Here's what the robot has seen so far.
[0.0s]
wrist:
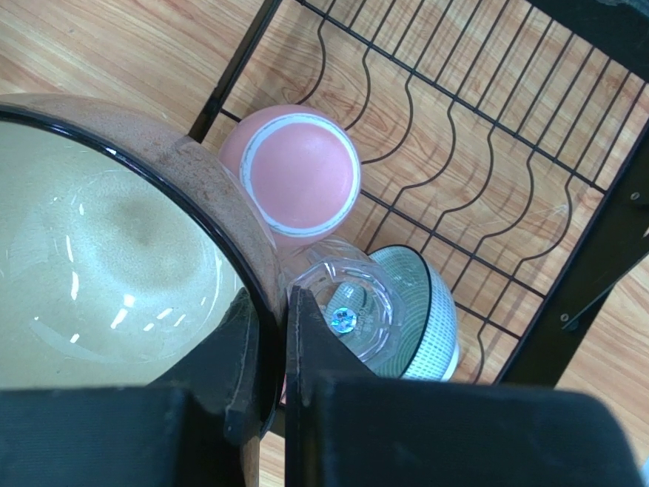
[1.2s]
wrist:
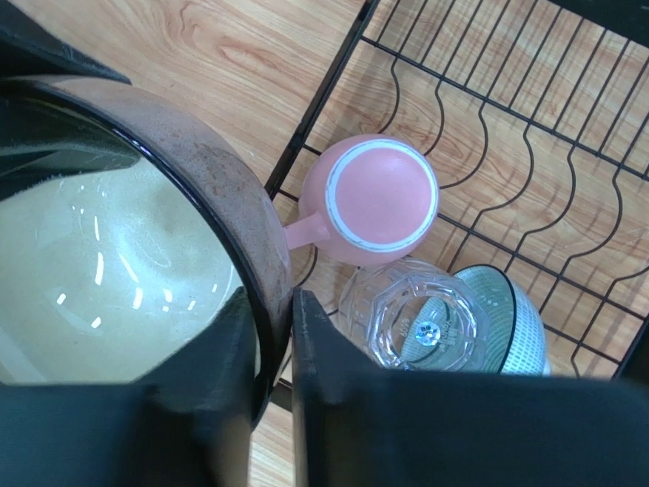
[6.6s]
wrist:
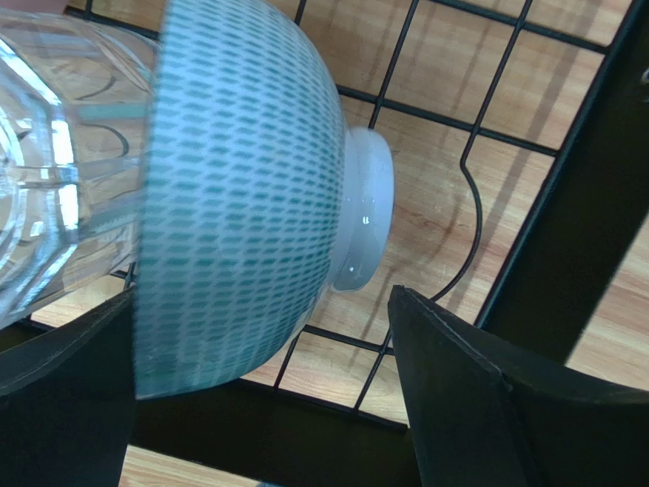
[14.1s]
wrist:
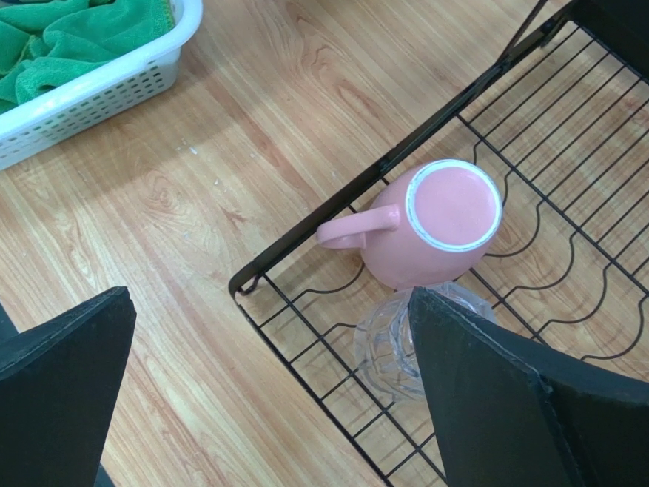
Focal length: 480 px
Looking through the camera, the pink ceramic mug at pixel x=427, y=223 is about 11.4 inches away.
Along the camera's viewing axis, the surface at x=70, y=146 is 16.3 inches out.
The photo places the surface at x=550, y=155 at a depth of 17.6 inches.
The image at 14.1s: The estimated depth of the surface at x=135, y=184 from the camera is 16.2 inches.
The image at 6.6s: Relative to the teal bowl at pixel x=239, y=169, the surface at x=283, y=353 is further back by 4.6 inches.
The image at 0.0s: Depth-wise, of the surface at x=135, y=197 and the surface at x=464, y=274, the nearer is the surface at x=135, y=197.
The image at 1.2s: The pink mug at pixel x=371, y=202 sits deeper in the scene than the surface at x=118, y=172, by 3.5 inches.
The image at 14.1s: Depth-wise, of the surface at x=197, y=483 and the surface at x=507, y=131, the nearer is the surface at x=197, y=483.
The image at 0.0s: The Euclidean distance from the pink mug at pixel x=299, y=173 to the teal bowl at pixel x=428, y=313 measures 4.2 inches.
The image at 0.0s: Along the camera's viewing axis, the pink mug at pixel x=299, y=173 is 8.7 inches out.
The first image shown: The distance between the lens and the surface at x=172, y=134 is 4.7 inches.
